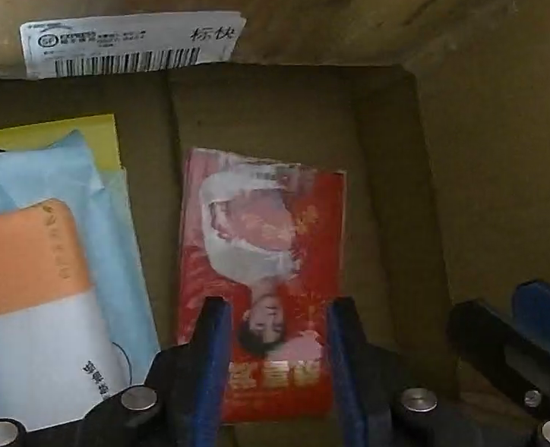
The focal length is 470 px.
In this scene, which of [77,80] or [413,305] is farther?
[413,305]

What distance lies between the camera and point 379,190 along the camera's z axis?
0.891 feet

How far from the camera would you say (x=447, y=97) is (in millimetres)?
213

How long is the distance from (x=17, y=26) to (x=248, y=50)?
0.291 feet

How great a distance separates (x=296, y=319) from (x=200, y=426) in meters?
0.17

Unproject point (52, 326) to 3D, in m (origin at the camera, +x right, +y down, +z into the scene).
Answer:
(-0.055, 0.026, 0.105)

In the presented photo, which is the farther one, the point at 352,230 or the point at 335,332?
the point at 352,230

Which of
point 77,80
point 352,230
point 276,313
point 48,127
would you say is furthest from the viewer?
point 352,230

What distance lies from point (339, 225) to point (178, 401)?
190 mm

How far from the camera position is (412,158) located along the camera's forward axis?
24.2 cm

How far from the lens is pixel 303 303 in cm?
24.9

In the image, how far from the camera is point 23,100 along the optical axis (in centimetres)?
19.5

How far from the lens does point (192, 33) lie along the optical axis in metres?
0.15

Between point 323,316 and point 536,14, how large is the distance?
18.7 centimetres

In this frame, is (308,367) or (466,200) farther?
(308,367)

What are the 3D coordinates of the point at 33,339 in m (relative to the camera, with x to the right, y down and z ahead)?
(-0.059, 0.029, 0.102)

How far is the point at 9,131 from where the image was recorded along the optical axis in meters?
0.18

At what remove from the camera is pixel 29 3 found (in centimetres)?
10.9

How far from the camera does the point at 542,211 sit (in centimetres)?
18.0

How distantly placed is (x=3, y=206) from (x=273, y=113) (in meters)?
0.16

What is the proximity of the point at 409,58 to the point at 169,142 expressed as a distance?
129 mm

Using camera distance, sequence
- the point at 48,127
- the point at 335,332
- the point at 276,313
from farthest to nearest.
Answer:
the point at 276,313, the point at 48,127, the point at 335,332

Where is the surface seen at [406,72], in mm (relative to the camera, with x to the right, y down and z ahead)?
(69, -79, 229)
